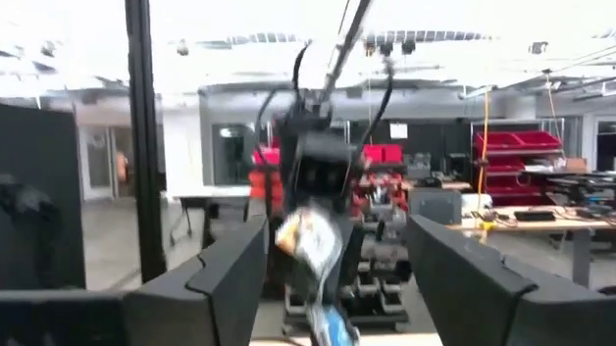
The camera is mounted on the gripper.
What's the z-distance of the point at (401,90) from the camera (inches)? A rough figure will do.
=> 192in
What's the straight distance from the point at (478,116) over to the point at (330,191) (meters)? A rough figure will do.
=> 5.27m
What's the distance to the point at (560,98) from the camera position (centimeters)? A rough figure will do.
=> 471cm
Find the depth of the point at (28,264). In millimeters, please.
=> 2219mm
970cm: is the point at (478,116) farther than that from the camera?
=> no
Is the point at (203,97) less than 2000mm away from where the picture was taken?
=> no
